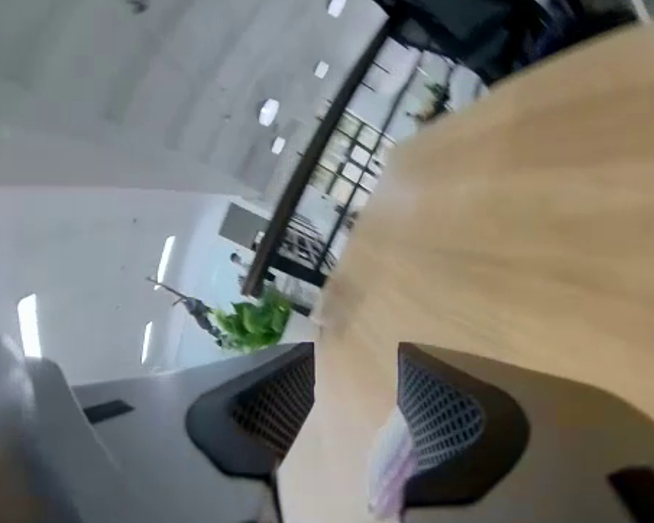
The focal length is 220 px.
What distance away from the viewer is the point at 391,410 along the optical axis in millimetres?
261

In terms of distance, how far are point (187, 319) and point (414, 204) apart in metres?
6.795

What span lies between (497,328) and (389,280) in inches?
9.01

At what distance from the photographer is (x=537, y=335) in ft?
0.431

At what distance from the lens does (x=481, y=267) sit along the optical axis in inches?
8.41

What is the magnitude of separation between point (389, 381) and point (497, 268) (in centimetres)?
21.1

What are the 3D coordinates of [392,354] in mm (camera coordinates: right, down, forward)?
(96, 140, 308)

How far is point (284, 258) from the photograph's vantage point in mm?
844

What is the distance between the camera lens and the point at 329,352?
51.7 centimetres

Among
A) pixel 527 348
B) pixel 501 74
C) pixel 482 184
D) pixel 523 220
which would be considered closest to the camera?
pixel 527 348

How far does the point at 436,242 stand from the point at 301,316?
1.368 feet

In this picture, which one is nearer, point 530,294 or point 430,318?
point 530,294

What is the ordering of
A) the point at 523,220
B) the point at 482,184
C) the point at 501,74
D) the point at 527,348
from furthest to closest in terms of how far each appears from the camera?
the point at 501,74 > the point at 482,184 > the point at 523,220 > the point at 527,348

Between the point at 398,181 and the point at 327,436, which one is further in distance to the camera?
the point at 398,181

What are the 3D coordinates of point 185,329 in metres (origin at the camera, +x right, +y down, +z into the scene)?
(-3.994, 1.963, 5.662)

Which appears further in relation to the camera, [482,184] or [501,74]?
[501,74]

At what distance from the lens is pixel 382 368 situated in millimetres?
316

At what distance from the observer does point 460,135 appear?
12.65 inches

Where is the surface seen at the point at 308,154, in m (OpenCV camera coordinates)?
(-0.070, -0.380, 0.724)

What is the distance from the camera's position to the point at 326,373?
492 mm

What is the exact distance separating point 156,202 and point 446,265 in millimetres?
5214

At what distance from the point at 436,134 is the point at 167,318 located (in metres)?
6.998

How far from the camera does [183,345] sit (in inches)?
228.01
